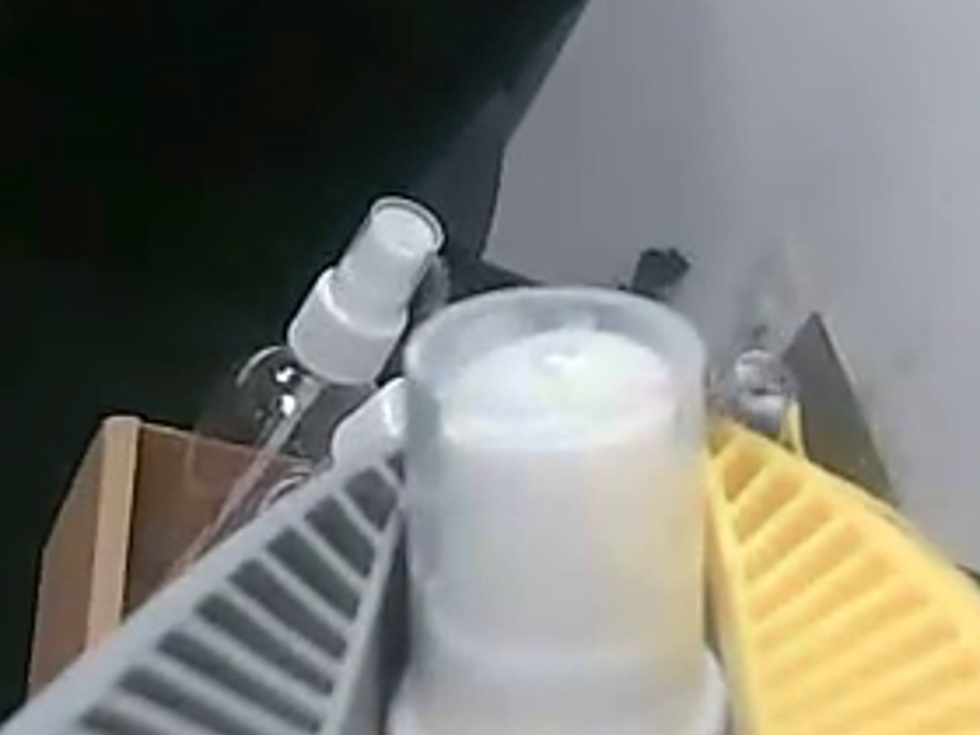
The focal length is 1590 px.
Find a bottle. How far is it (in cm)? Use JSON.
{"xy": [271, 421], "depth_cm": 37.9}
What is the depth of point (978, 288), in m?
1.38
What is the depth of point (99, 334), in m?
0.52
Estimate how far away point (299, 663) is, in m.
0.10
